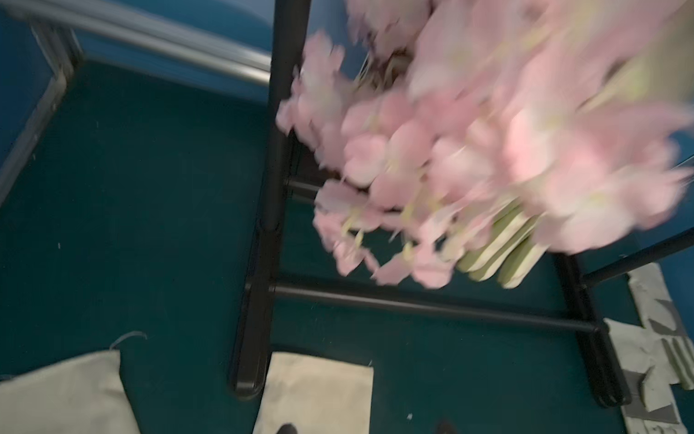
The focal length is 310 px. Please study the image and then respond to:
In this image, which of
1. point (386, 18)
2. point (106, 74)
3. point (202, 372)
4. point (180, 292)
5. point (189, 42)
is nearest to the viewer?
point (386, 18)

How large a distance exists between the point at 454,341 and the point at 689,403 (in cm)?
51.8

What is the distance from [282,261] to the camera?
42.0 cm

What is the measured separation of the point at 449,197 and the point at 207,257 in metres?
0.350

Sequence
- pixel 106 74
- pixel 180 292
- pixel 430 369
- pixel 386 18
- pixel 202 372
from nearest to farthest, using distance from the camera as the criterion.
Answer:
1. pixel 386 18
2. pixel 202 372
3. pixel 180 292
4. pixel 430 369
5. pixel 106 74

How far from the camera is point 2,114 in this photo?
0.386m

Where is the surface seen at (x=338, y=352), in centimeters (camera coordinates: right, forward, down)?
(-1.0, 38.4, 16.4)

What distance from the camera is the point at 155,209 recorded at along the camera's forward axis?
41.3 cm

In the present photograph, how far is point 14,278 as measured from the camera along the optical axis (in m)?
0.337

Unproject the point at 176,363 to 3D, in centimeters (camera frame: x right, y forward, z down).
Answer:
(-18.5, 33.2, 15.0)

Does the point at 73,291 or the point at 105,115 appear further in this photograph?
the point at 105,115

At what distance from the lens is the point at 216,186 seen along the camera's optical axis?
0.451 metres

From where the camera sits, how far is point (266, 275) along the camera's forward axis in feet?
1.237

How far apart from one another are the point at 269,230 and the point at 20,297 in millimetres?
254

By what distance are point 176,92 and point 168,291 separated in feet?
0.987

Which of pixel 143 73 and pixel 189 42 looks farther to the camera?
pixel 143 73

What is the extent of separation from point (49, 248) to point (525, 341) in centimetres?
65.4

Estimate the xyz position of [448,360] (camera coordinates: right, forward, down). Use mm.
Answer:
(147, 420, 194)

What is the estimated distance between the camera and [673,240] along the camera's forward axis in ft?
1.359

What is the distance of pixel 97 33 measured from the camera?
436mm

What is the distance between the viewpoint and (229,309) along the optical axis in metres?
0.373

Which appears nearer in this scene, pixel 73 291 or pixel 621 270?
pixel 73 291

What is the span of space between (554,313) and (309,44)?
0.569 m
